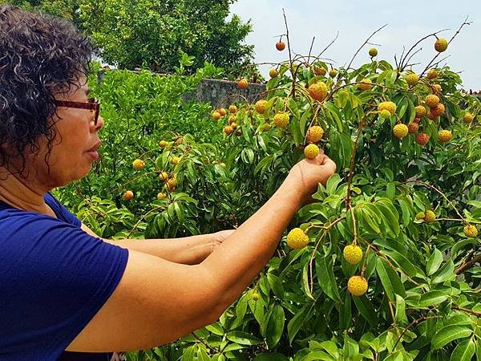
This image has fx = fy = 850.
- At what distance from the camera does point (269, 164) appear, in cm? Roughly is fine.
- 212 cm
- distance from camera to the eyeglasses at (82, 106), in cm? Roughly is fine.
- 150 cm
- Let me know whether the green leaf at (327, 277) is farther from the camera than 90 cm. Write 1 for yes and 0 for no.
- 1
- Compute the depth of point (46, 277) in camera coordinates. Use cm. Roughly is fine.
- 133 cm
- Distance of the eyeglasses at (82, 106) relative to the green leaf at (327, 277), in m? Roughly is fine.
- 0.57 m
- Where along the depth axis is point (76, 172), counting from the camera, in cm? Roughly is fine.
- 153 cm
